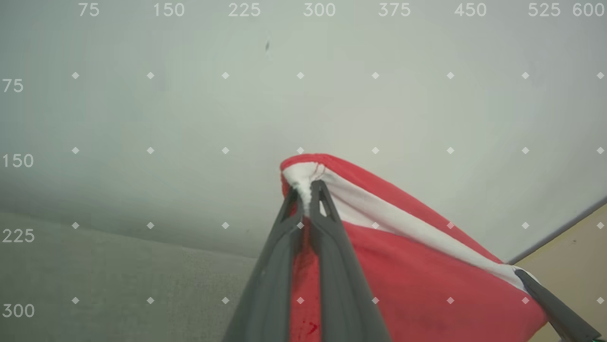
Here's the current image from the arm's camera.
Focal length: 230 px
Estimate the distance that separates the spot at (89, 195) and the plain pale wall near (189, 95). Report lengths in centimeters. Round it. 22 centimeters
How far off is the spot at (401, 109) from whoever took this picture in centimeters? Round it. 40 centimeters
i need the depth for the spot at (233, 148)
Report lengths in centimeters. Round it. 36 centimeters
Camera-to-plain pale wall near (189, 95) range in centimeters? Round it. 30 centimeters
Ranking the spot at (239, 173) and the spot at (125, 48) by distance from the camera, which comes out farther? The spot at (239, 173)
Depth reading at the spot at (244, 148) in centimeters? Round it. 36 centimeters
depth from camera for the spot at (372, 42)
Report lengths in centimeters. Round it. 32 centimeters
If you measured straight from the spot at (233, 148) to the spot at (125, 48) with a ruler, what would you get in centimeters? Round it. 17 centimeters
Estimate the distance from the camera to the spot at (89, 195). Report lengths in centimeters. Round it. 34 centimeters
